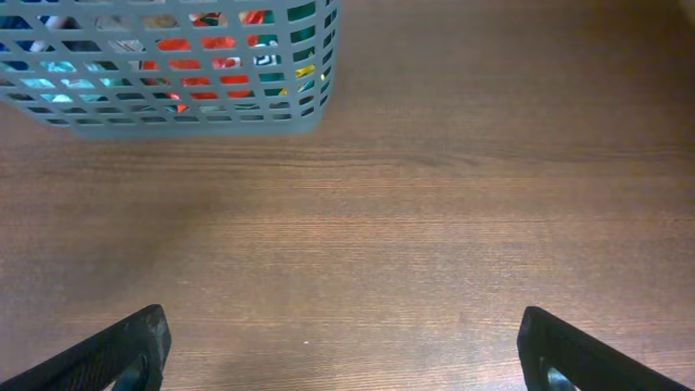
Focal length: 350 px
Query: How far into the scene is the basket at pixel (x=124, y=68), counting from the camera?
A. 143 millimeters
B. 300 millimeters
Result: B. 300 millimeters
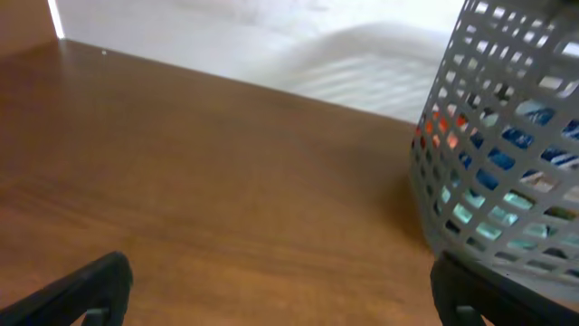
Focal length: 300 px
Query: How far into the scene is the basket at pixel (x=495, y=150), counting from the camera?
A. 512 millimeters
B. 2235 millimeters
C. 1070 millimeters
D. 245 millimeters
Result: D. 245 millimeters
